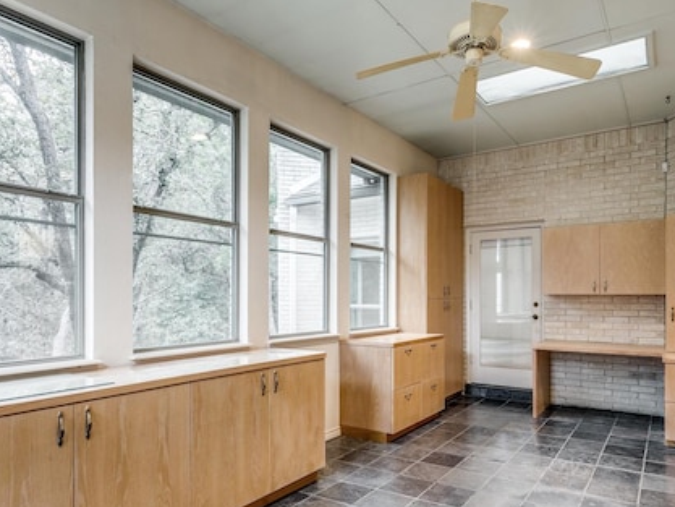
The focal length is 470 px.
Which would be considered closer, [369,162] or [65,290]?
[65,290]

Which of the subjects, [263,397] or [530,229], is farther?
[530,229]

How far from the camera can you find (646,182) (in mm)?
5057

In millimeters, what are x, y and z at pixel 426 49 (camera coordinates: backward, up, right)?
(-3748, 1560, 702)

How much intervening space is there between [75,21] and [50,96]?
1.38 ft

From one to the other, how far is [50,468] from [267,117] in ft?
9.26

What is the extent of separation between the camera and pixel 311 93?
442cm

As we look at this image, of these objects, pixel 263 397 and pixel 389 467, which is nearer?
pixel 263 397

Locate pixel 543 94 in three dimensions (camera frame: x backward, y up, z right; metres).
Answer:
(-4.39, 1.47, 1.92)

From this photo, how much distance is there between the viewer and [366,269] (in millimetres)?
5250

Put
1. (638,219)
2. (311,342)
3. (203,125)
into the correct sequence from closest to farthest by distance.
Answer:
(203,125), (311,342), (638,219)

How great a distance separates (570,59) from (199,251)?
2627mm

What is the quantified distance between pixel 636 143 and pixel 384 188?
2.86 m

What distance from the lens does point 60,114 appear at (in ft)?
9.18

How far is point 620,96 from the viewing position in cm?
437

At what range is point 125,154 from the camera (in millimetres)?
2933

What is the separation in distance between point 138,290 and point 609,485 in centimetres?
344

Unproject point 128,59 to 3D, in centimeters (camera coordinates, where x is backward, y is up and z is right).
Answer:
(-301, 113, -121)

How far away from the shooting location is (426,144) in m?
6.00

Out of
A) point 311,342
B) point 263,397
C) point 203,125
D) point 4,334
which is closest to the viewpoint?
point 4,334

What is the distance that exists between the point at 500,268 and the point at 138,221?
14.5ft

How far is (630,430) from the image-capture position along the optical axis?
4323 millimetres

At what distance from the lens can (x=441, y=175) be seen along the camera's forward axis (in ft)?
21.4
